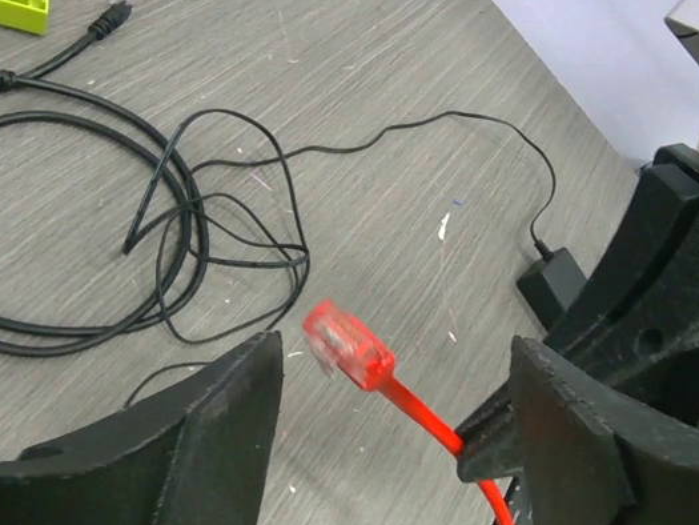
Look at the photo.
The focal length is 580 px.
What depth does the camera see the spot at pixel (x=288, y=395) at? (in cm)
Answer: 33.7cm
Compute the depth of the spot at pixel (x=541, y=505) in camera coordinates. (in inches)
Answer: 4.4in
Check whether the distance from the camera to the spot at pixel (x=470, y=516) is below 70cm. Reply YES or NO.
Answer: YES
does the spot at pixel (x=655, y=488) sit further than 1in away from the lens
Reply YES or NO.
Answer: YES
